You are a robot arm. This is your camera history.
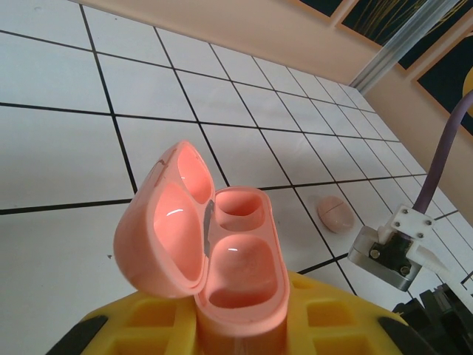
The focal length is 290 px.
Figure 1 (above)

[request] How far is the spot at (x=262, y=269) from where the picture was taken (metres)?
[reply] 0.074 meters
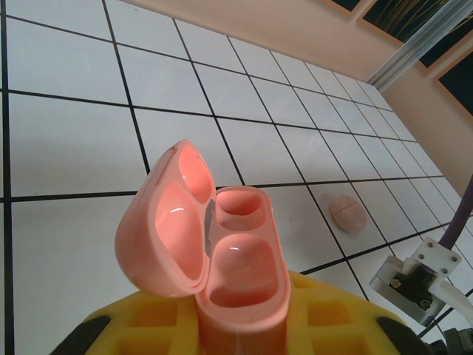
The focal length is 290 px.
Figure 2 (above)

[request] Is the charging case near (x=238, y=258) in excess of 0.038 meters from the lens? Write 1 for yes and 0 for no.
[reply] 1
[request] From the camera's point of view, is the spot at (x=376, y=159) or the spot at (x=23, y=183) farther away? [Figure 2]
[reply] the spot at (x=376, y=159)
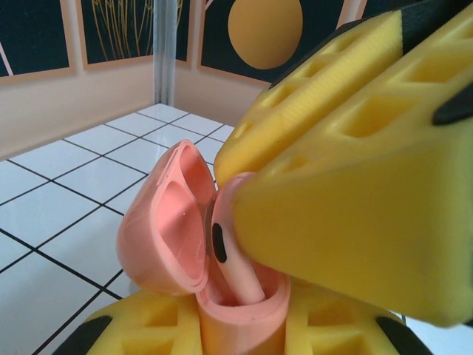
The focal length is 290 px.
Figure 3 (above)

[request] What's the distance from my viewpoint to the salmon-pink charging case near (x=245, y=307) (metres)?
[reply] 0.059 meters
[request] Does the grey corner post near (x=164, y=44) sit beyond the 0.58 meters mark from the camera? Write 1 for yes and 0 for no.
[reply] 1
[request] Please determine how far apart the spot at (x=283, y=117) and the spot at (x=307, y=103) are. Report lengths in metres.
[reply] 0.007 meters
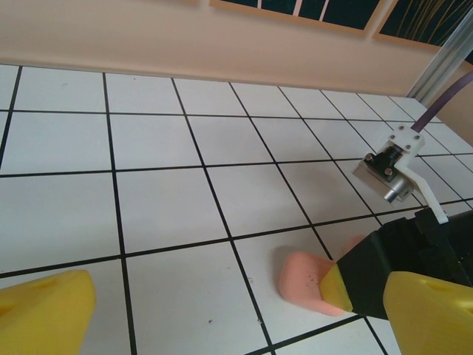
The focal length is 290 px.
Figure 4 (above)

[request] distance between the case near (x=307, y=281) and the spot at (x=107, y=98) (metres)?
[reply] 0.331 meters
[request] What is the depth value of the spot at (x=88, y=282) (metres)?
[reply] 0.090 meters
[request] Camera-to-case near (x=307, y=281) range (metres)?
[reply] 0.252 meters
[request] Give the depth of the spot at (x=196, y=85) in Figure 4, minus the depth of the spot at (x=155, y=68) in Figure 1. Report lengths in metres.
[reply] 0.096 meters
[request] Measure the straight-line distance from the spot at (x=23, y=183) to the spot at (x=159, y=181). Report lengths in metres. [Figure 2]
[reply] 0.182 meters
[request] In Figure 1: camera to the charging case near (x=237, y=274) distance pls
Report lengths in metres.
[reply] 0.074 meters
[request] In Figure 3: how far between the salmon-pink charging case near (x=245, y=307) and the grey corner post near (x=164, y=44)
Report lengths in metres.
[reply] 0.809 meters
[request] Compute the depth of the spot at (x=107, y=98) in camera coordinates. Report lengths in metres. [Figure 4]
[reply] 0.386 meters
